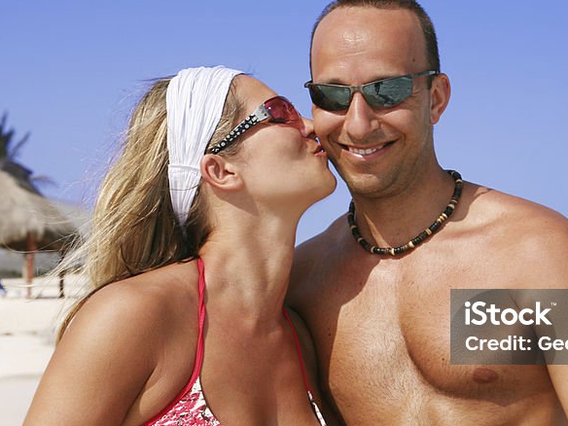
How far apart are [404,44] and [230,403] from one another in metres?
1.32

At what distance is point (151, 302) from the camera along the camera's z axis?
8.17 feet

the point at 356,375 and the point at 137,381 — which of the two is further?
the point at 356,375

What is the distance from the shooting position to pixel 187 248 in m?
2.93

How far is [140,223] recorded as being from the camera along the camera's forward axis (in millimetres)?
2882

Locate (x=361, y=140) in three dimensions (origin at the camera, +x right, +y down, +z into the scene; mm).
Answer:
(257, -241, 3088)

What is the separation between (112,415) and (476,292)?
1.25 m

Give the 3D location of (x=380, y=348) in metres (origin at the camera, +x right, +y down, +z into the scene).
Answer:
(0.33, 0.46, 3.16)

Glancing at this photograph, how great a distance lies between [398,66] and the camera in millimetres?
3091

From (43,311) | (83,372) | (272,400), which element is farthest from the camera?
(43,311)

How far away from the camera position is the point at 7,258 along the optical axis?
4777 cm

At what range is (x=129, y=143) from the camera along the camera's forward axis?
2.89 m

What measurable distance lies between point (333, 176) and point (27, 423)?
123 centimetres

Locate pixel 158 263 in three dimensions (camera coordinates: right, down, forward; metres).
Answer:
(-0.38, 0.15, 2.90)

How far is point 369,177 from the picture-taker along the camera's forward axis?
10.3ft

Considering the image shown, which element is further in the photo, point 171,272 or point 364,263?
point 364,263

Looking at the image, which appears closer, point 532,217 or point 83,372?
point 83,372

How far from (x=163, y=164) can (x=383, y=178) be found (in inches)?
29.8

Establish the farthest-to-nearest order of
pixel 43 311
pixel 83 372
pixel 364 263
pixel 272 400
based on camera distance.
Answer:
pixel 43 311 > pixel 364 263 > pixel 272 400 > pixel 83 372

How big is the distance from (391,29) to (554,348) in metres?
1.17

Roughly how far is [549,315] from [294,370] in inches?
31.9

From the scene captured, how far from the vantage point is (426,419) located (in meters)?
3.07

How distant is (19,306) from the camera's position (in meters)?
28.2
